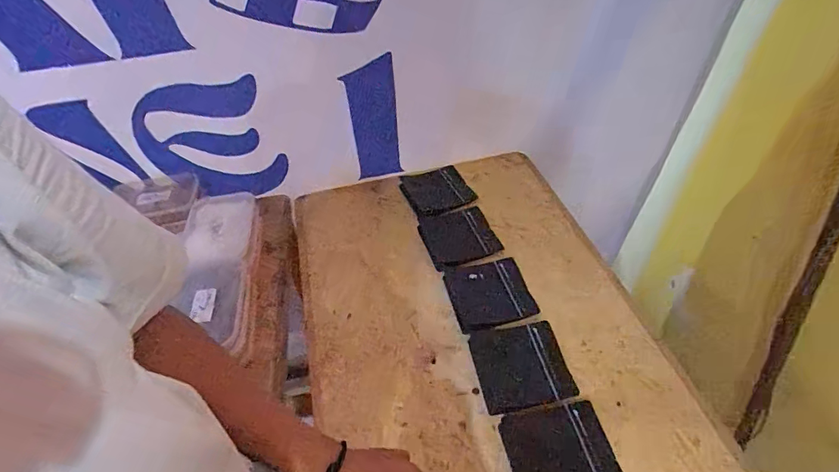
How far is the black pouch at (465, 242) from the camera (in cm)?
90.5
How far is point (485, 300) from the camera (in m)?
0.806
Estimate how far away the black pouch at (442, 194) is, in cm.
99.8
